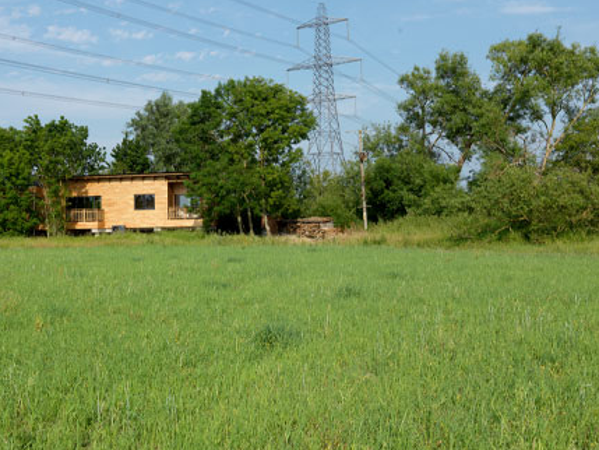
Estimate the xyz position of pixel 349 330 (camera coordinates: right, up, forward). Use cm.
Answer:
(61, -130, 648)

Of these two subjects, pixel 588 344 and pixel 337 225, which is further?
pixel 337 225

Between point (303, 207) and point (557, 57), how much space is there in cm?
2557

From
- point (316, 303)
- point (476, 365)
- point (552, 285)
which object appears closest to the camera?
point (476, 365)

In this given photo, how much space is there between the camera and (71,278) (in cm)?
1152

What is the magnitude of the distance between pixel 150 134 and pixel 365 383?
2441 inches

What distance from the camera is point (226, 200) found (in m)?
39.9

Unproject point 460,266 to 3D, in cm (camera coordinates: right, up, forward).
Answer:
(469, -118, 1545)

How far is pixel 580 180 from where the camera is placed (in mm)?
28864

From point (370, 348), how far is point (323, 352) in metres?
0.53

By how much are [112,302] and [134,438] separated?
5.31m

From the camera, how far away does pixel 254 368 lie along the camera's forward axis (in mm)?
4783

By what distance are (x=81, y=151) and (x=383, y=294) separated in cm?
4631

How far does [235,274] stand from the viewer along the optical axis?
497 inches

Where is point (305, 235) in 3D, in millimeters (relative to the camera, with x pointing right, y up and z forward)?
(417, -893, 45836)

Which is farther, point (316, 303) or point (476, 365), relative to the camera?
point (316, 303)

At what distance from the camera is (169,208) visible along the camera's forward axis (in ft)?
148

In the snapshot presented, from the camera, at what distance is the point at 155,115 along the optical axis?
208 ft

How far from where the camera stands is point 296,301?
8.74 metres

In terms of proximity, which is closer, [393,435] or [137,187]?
[393,435]

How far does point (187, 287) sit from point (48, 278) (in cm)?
390

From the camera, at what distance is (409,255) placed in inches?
828

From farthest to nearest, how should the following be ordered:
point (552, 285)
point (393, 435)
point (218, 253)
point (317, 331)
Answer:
point (218, 253) > point (552, 285) > point (317, 331) > point (393, 435)
